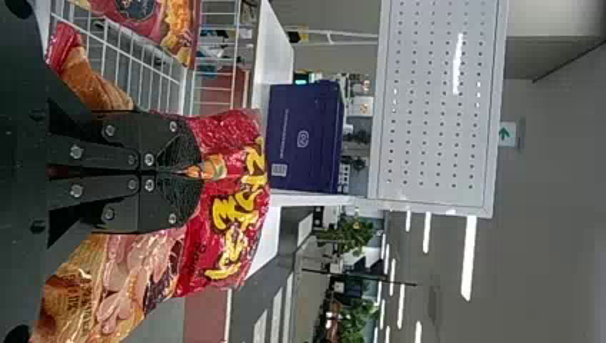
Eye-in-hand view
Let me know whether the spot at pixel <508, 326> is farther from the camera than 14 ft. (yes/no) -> No.
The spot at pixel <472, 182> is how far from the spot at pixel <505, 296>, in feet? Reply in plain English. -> My estimate is 9.9 ft.
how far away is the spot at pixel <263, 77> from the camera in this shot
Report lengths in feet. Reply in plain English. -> The spot at pixel <263, 77> sits about 4.4 ft away.
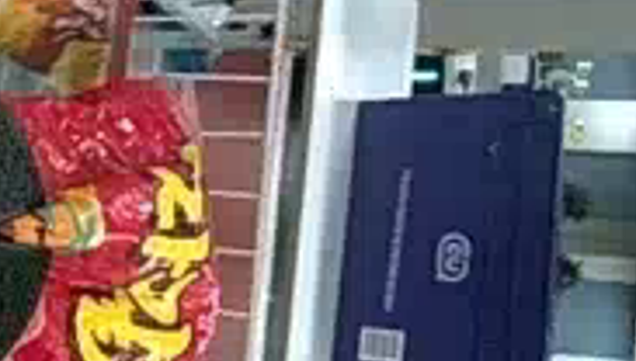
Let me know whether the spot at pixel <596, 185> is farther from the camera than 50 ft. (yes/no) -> No.
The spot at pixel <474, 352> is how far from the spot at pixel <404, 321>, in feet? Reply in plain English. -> My estimate is 0.4 ft.
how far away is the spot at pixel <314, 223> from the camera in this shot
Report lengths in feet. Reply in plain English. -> The spot at pixel <314, 223> sits about 3.5 ft away.
